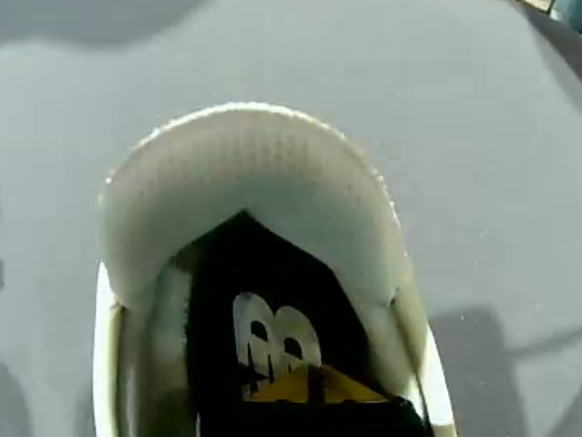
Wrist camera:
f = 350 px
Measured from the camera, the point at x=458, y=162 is 18cm away.
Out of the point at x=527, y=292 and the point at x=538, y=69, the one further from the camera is the point at x=538, y=69.
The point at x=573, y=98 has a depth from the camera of 21cm.
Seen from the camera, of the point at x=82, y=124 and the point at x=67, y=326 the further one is the point at x=82, y=124.
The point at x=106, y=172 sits 17cm from the camera.
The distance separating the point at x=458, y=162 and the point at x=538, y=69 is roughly 15cm.
